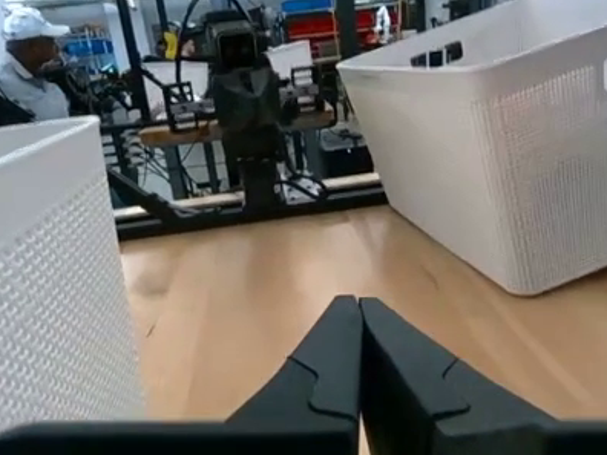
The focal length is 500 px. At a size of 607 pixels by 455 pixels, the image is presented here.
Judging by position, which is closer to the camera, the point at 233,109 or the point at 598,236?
the point at 598,236

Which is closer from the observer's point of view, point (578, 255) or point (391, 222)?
point (578, 255)

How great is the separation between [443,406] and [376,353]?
2.2 cm

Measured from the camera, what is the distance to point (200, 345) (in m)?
0.44

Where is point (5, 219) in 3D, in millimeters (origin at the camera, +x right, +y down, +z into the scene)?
(-98, -2, 163)

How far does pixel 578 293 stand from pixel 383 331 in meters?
0.43

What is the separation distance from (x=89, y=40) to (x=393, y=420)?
4965 millimetres

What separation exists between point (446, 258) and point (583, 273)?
0.14 meters

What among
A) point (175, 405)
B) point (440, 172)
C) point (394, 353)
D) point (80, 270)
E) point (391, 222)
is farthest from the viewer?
point (391, 222)

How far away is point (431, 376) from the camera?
70 millimetres

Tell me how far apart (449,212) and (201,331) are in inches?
10.70

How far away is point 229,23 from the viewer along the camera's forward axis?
1.965 feet

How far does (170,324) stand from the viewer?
0.48 meters

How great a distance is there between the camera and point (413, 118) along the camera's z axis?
0.48 m

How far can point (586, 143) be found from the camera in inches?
15.55

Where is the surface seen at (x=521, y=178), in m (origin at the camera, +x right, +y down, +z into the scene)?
(0.178, -0.040, 0.404)

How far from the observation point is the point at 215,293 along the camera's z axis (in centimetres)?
54.2

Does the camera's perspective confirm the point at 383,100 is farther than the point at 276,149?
No

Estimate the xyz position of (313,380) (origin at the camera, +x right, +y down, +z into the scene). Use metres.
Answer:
(0.001, 0.021, 0.068)

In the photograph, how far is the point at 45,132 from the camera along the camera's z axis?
0.892ft

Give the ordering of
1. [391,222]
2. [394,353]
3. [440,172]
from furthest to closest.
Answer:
[391,222]
[440,172]
[394,353]

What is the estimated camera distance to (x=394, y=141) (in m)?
0.57

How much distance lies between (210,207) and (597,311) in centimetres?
57.7
